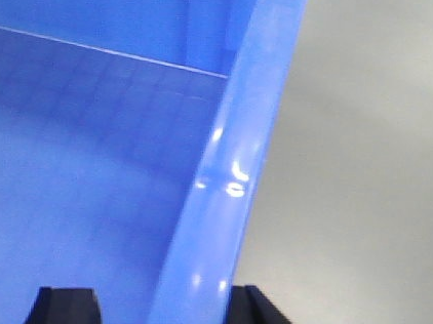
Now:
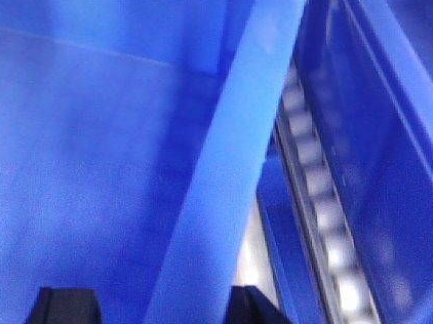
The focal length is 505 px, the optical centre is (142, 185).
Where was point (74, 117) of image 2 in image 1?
[68, 113]
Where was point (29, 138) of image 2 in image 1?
[22, 135]
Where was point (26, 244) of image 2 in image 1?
[17, 242]
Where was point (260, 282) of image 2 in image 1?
[257, 282]
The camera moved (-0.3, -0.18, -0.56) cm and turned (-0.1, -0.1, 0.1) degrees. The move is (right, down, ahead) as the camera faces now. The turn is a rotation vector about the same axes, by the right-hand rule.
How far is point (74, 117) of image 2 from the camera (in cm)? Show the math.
In image 1: (68, 113)
Lens distortion: small
Corrected for the turn = (68, 113) rotated by (0.1, 0.1, -0.1) degrees = (69, 112)
Parallax in x = 69 - 74 = -5 px, too small to triangulate
Estimated depth ≈ 33.5 cm
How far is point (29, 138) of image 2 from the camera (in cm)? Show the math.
In image 1: (22, 135)
Lens distortion: small
Corrected for the turn = (22, 135) rotated by (0.1, 0.1, -0.1) degrees = (23, 134)
Parallax in x = 23 - 29 = -6 px, too small to triangulate
Estimated depth ≈ 33.4 cm
